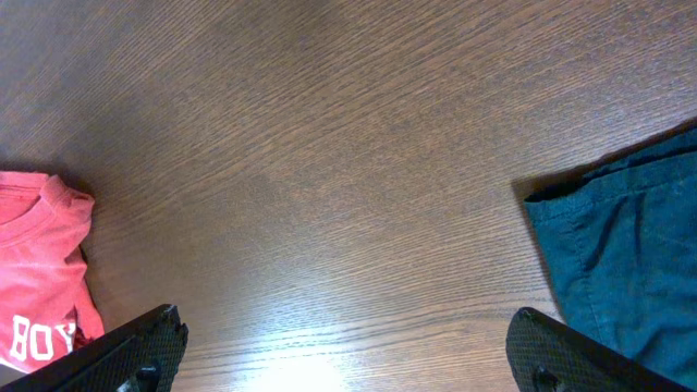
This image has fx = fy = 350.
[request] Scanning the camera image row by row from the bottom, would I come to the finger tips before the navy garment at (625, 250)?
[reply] Yes
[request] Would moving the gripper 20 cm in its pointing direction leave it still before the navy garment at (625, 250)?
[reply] No
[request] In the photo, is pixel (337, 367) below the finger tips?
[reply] Yes
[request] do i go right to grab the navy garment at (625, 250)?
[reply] Yes
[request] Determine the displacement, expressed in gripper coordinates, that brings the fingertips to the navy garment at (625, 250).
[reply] Right 15.8 cm, down 4.0 cm, forward 9.7 cm
